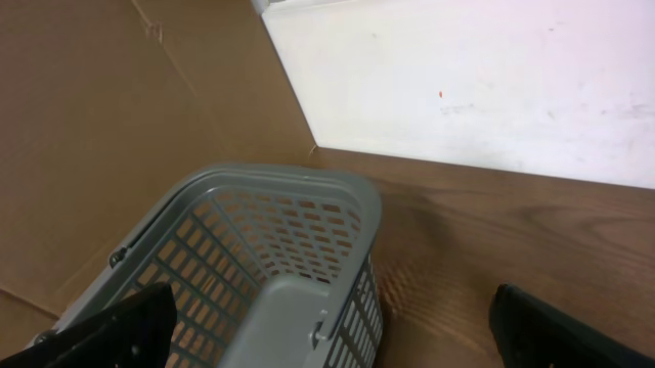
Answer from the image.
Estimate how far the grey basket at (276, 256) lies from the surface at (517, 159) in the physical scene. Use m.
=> ~0.476 metres
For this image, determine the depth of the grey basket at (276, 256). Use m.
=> ~0.556 metres
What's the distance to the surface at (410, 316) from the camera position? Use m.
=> ~0.512 metres
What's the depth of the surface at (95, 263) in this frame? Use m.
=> ~0.490 metres
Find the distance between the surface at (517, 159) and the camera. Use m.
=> ~0.622 metres
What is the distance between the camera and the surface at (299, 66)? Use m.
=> ~0.722 metres
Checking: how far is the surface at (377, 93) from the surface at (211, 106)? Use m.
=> ~0.322 metres
